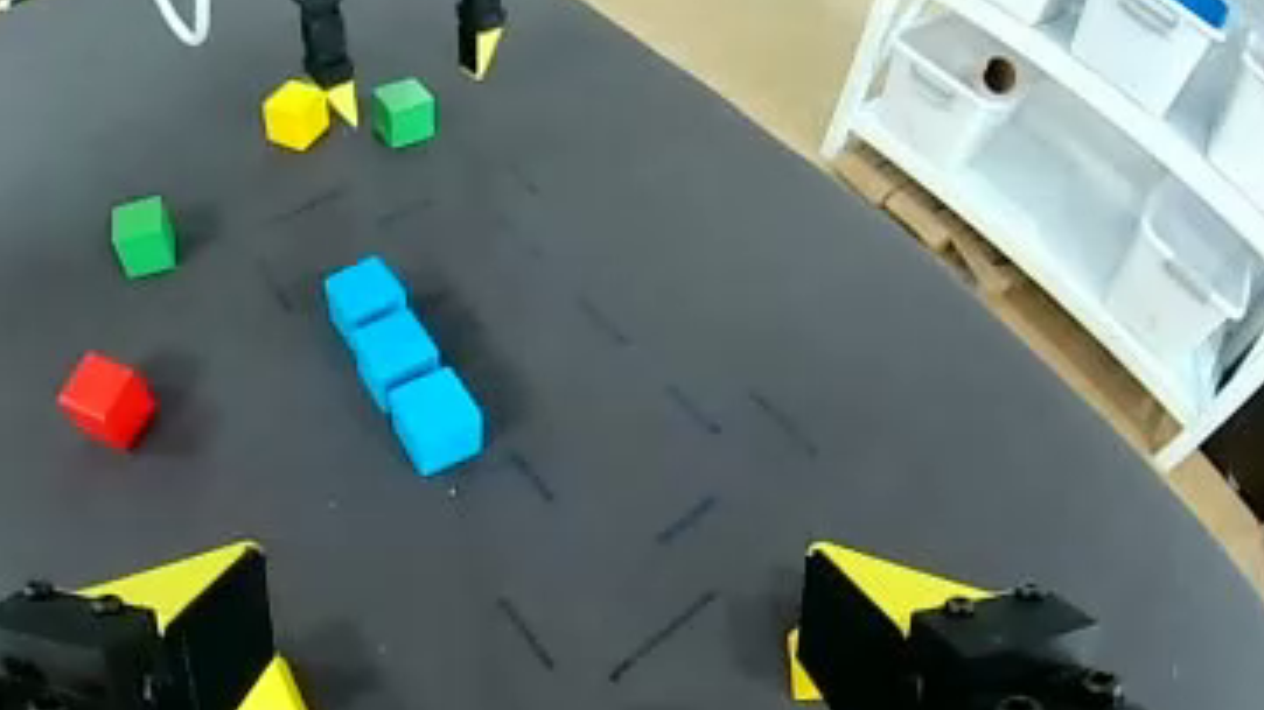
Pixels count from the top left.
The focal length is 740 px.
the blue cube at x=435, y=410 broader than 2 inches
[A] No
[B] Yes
A
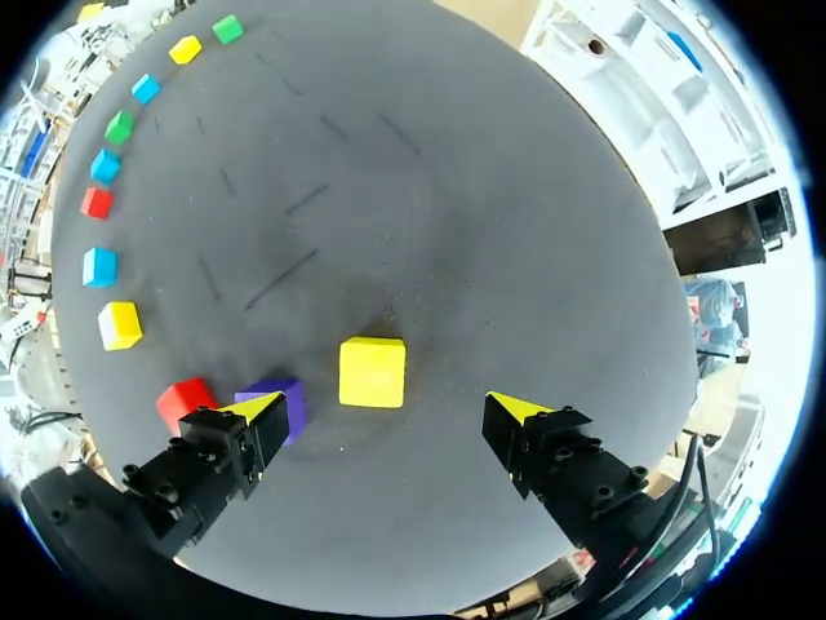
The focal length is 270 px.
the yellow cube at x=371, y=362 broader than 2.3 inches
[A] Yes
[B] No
B
